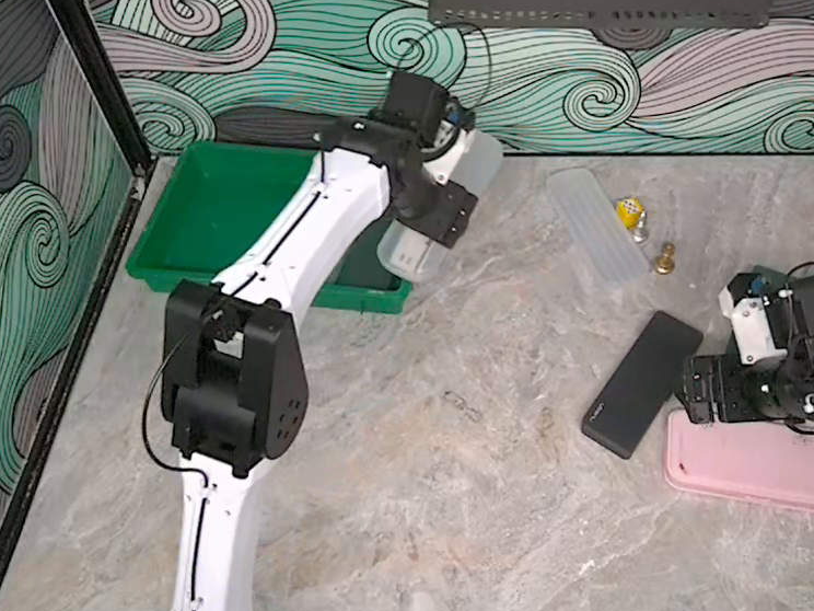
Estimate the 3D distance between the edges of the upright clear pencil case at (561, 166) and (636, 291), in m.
0.231
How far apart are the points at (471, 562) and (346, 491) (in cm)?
16.2
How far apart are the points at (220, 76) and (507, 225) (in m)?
0.472
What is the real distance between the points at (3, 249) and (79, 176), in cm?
19.5
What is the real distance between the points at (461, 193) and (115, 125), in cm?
62.3
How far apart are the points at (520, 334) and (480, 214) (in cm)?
21.3
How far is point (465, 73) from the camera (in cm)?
117.7
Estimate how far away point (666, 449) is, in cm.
91.0
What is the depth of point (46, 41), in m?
1.031
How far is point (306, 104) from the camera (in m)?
1.228
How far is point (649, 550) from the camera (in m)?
0.860
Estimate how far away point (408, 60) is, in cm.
115.1
